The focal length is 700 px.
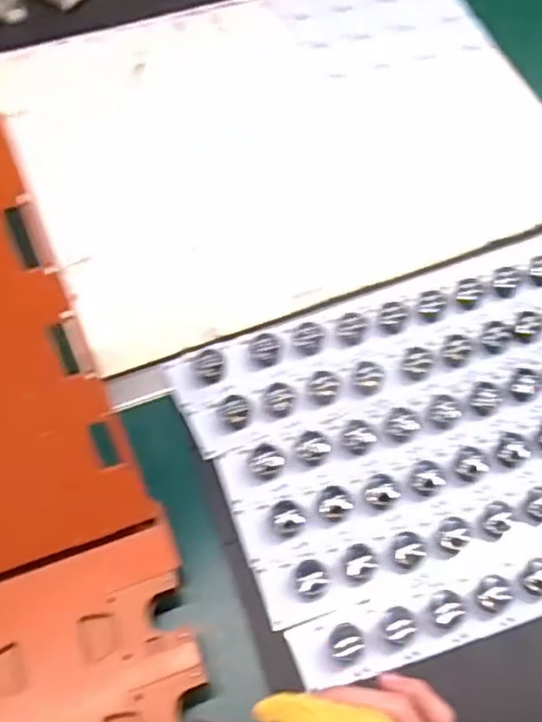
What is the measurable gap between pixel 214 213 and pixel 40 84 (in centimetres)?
21.1

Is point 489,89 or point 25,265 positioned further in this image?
point 489,89

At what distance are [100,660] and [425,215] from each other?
0.450 metres

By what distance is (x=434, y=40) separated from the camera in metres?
0.716

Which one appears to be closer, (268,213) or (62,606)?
(62,606)

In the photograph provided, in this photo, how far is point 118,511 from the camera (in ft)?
1.384

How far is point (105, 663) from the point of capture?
39.3 cm

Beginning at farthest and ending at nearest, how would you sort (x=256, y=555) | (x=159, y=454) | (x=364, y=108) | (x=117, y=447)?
(x=364, y=108) → (x=159, y=454) → (x=256, y=555) → (x=117, y=447)

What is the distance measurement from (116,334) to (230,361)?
0.324 feet

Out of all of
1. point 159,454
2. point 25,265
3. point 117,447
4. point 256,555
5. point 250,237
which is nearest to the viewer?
point 25,265

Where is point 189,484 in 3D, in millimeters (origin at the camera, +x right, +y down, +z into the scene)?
(-58, 89, 492)

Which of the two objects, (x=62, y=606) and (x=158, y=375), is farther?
(x=158, y=375)

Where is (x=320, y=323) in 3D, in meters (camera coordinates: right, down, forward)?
(0.039, -0.027, 0.543)

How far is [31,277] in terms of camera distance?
37.4cm

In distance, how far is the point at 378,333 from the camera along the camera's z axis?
0.542 meters

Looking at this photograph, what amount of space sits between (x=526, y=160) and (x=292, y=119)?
0.706 ft

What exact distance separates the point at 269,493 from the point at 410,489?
0.098 metres

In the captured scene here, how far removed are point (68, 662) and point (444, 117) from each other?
22.20 inches

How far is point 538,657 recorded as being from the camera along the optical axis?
41.9 cm

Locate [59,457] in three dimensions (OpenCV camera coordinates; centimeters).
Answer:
(-12.2, 5.7, 40.5)

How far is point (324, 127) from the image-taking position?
26.24 inches

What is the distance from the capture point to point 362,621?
0.427 metres

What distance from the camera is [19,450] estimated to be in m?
0.402
